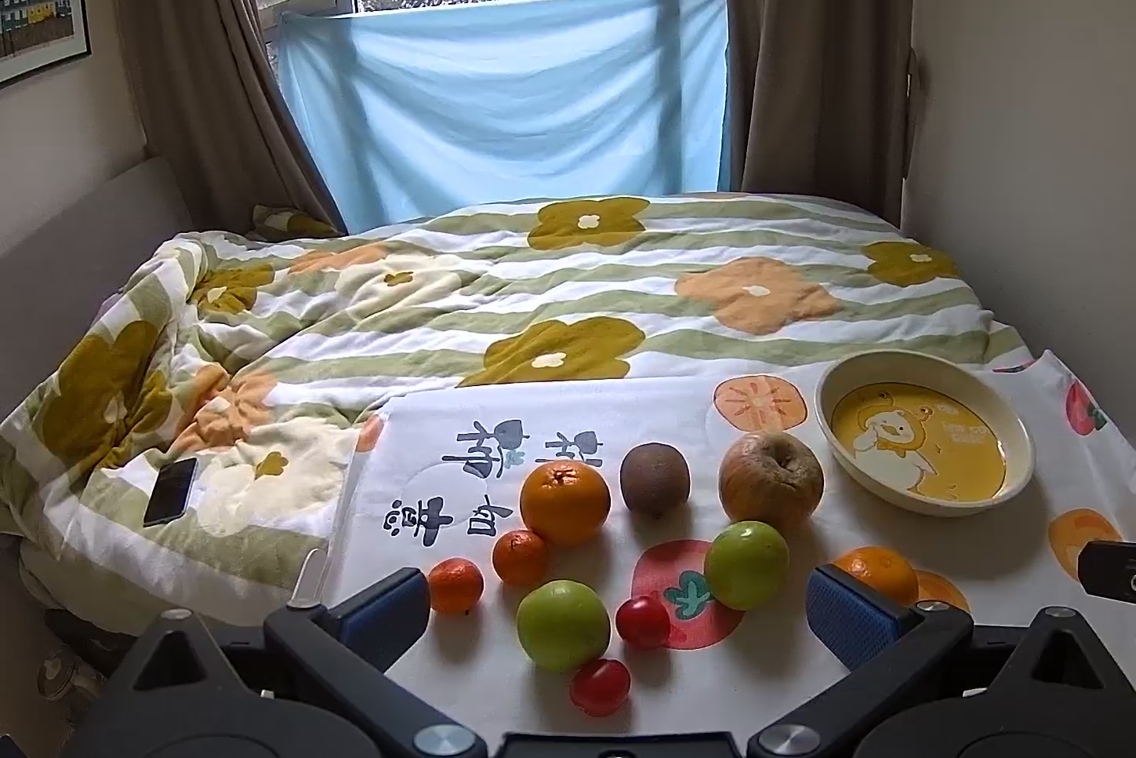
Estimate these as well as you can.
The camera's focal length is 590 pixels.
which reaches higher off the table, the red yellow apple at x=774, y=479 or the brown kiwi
the red yellow apple
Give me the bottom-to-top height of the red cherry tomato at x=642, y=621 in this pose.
~2.2 centimeters
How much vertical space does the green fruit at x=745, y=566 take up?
~4.7 centimeters
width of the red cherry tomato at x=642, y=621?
~3.1 centimeters
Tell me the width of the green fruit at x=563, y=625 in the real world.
~5.1 centimeters
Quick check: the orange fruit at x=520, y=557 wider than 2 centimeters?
yes
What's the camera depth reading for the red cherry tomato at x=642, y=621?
~32.3 centimeters
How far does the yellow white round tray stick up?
~3.4 centimeters
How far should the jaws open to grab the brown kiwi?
~4.8 centimeters
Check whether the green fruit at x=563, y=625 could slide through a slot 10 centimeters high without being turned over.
yes
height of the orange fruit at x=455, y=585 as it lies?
~3.0 centimeters
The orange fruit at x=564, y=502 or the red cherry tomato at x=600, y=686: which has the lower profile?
the red cherry tomato
